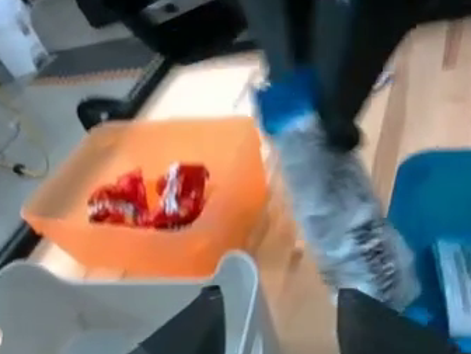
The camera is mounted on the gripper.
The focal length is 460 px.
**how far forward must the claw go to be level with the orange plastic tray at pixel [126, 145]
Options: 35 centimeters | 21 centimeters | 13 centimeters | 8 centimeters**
35 centimeters

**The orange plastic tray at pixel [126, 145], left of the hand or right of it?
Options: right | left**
left

